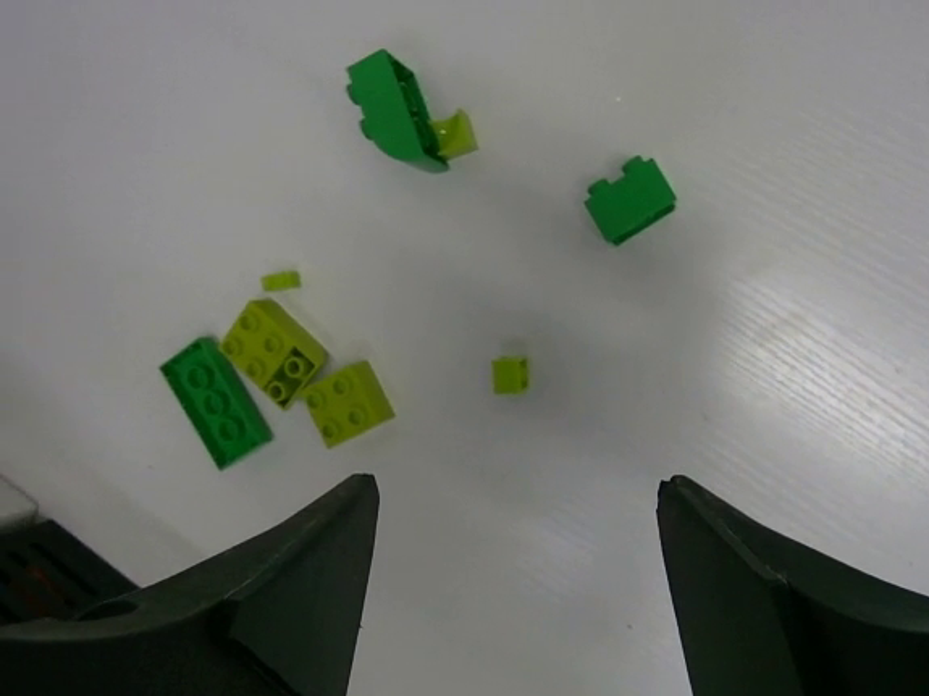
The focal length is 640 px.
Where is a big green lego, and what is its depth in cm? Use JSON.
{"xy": [210, 391], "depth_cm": 32.9}
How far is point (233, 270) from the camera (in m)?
0.33
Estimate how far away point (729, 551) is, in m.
0.10
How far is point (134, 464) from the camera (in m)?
0.36
